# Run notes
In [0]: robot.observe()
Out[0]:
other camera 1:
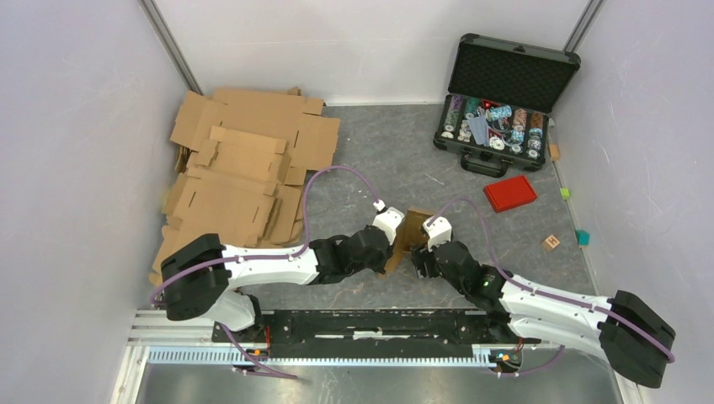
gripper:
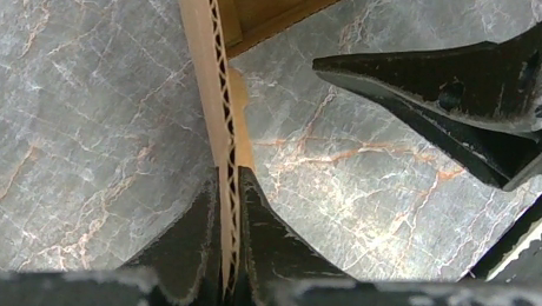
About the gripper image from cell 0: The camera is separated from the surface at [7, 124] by 19.8 cm.
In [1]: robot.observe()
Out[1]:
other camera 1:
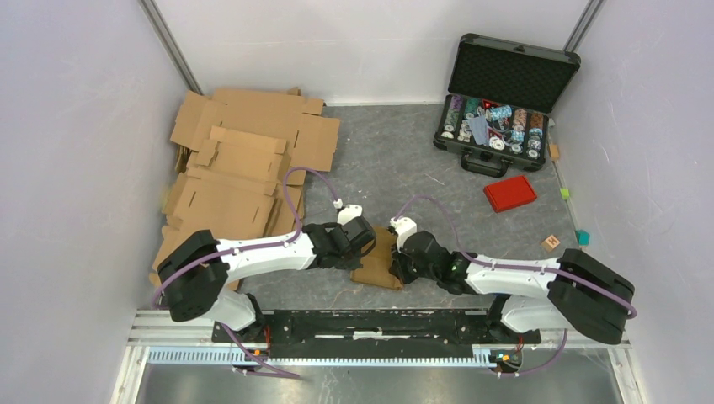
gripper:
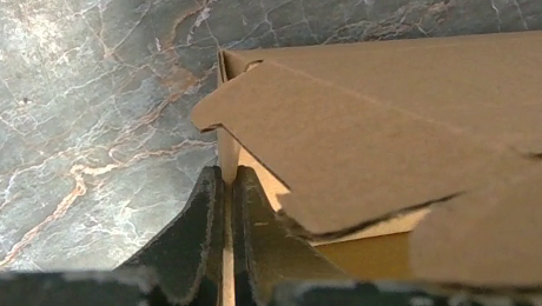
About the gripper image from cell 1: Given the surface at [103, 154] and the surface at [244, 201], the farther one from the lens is the surface at [103, 154].
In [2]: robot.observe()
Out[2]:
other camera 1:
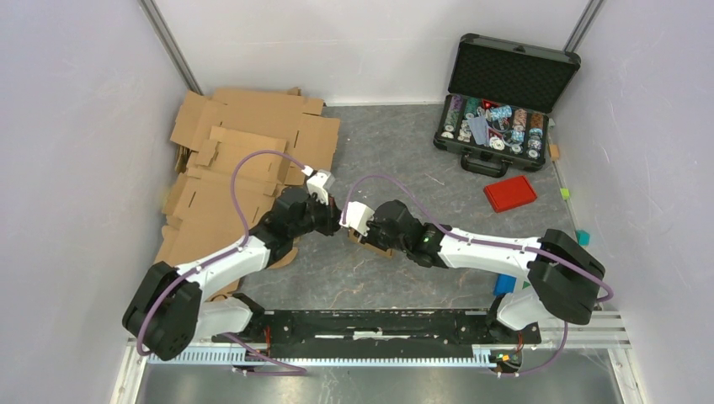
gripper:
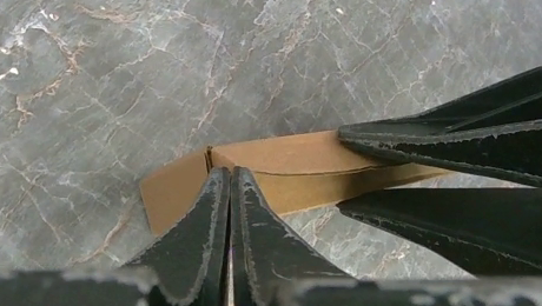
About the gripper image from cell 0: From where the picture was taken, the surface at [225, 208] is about 11.0 cm away.
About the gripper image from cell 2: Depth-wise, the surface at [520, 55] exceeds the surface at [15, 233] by 17.3 cm.
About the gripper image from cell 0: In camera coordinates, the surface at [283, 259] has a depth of 8.4 cm.
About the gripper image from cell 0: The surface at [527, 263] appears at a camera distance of 25.6 cm.
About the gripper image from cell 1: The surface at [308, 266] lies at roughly 8.1 cm from the camera.
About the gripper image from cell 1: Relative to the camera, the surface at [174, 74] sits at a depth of 15.8 cm.
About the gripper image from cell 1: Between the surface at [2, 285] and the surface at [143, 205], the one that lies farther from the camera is the surface at [143, 205].
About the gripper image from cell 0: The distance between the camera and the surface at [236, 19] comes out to 21.1 cm.
